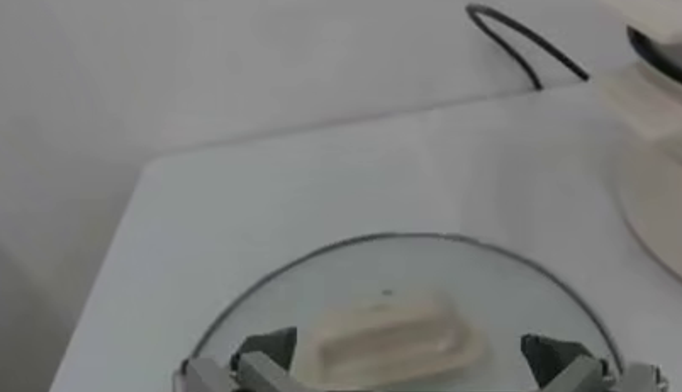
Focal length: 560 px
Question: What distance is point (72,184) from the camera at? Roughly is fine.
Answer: 65 cm.

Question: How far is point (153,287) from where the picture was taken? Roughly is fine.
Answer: It's roughly 46 cm from the lens.

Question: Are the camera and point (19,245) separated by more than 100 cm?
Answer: No

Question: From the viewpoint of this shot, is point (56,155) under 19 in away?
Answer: No

